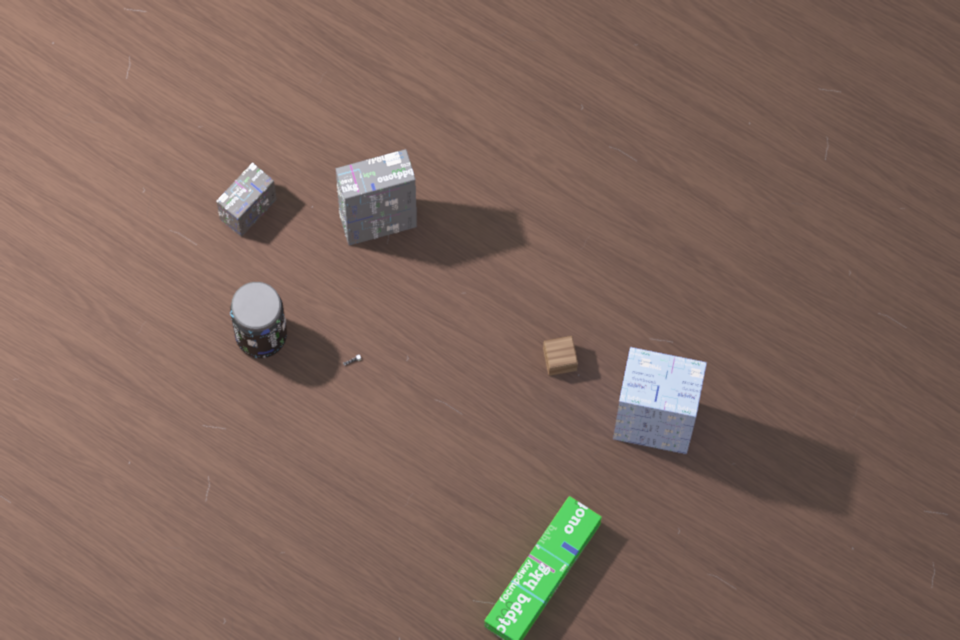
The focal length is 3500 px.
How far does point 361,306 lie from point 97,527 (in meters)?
0.42

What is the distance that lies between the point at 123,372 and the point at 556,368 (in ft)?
1.71

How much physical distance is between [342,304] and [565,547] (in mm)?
412

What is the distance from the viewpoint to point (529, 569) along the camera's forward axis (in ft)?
13.49

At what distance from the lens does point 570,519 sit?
13.550 feet

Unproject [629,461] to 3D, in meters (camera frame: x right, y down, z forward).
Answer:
(0.179, 0.169, 4.191)

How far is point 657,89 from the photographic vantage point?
433.2 cm

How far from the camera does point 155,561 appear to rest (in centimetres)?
414.9

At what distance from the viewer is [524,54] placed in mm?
4344

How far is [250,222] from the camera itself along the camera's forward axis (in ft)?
13.97

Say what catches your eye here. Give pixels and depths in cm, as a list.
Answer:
- box (659, 400): 404.0 cm

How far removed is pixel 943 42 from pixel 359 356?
0.83 metres

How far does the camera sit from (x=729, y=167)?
14.117ft

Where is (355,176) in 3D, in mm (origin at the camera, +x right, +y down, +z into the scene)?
(-146, -168, 4110)

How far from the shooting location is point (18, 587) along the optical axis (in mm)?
4138
